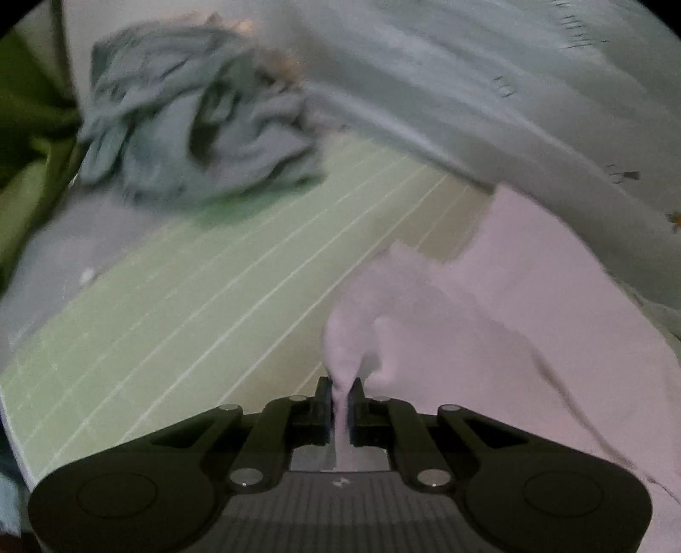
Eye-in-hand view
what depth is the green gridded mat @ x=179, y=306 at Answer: Roughly 0.255 meters.
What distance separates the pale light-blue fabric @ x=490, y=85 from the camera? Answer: I'd say 0.333 meters.
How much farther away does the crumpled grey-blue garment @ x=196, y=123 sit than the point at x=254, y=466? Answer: 0.204 meters farther.
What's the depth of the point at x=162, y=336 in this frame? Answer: Maybe 0.236 meters.
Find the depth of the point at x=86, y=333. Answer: Somewhere near 0.225 meters.
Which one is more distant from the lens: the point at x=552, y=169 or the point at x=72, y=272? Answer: That's the point at x=552, y=169.
